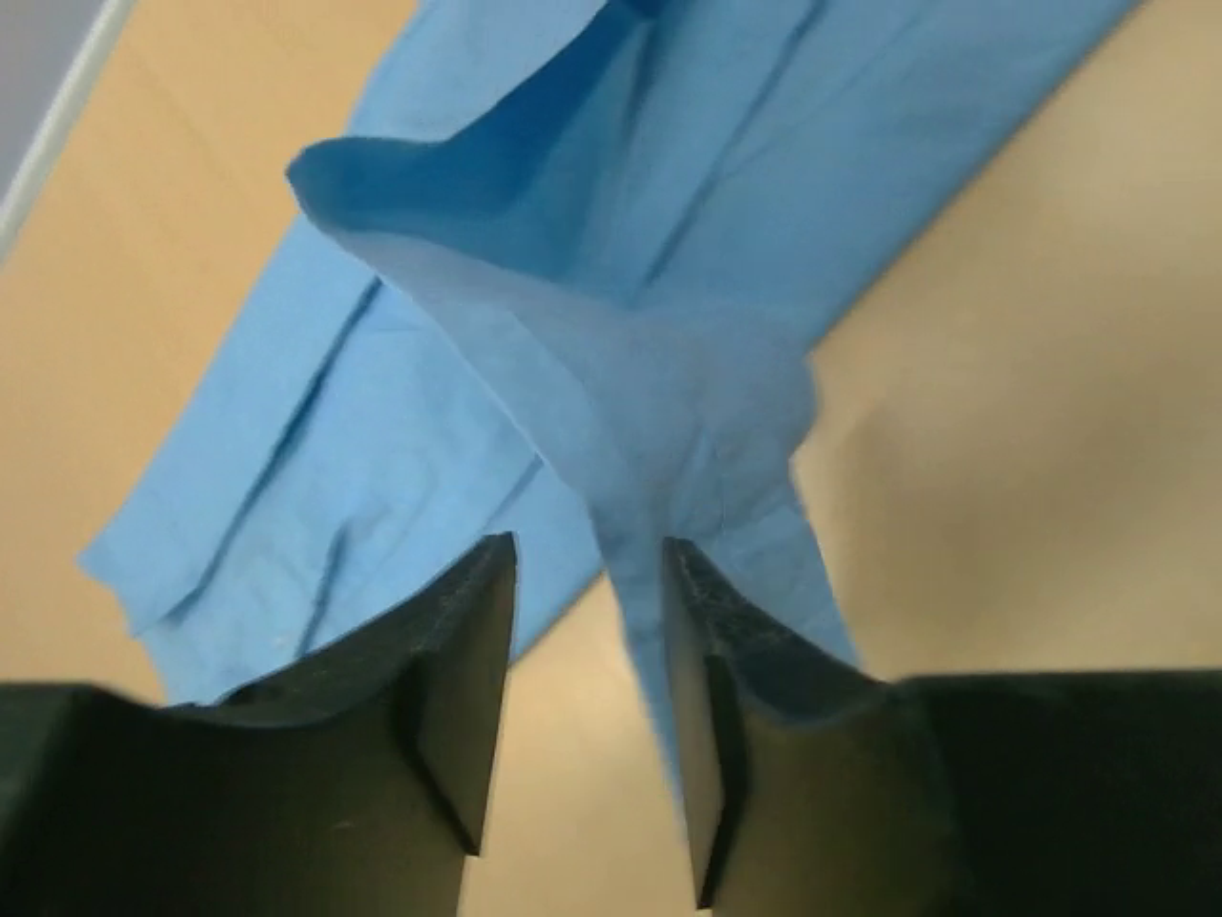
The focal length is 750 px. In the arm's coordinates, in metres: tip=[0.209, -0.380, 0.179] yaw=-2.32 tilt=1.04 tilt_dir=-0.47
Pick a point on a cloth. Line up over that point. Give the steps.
Cloth: at (575, 249)
Spot straight below the gripper: (779, 540)
Gap right in the picture ≈ -0.080 m
Gap up in the picture ≈ 0.124 m
Picture right, in the arm's axes = (cos(yaw), sin(yaw)) = (cos(-2.32), sin(-2.32)) = (-0.681, -0.732)
Picture up, in the arm's axes = (-sin(yaw), cos(yaw)) = (0.732, -0.681)
Move = gap right × picture right + gap up × picture up = -0.080 × (-0.681, -0.732) + 0.124 × (0.732, -0.681) = (0.145, -0.026) m
Goal = tip + move = (0.209, -0.380) + (0.145, -0.026) = (0.354, -0.406) m
Length of the move = √(0.145² + (-0.026)²) = 0.147 m
Already lined up (within 0.02 m)? 0.147 ≥ 0.02, so no
